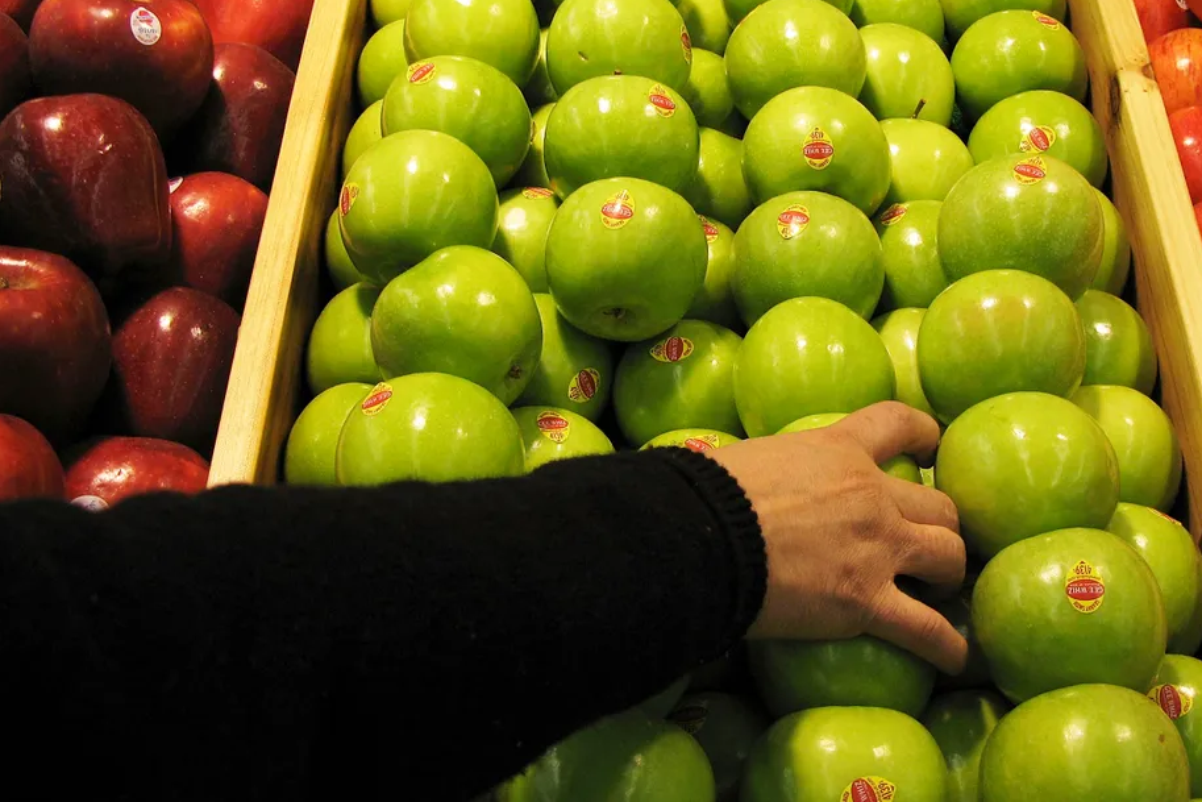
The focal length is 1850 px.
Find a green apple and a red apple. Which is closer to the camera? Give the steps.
Green apple: pixel (845, 757), depth ≈ 62.3 cm
Red apple: pixel (79, 183), depth ≈ 80.2 cm
Compare the depths: 62.3 < 80.2
Closer: green apple
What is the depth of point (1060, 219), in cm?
73.2
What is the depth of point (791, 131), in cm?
78.9
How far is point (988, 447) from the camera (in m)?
0.666
